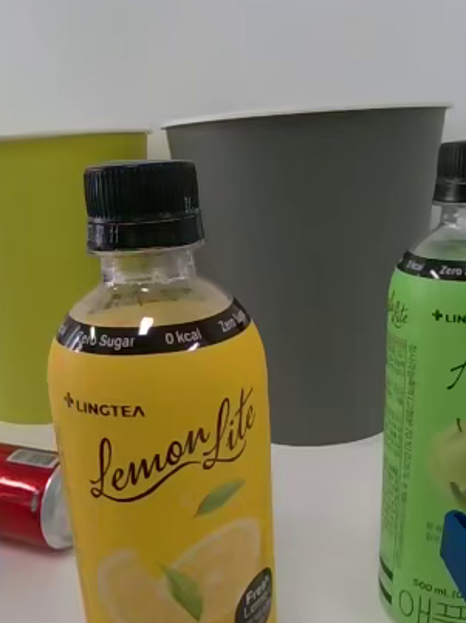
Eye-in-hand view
The distance between the lens and the yellow bottle at (172,529) is 15 centimeters.
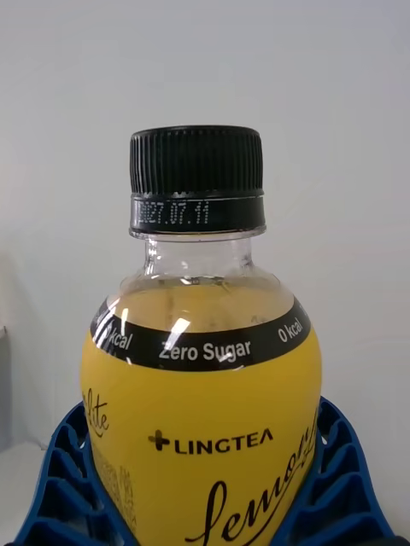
The distance between the lens and the surface at (111,79) is 30 centimeters.
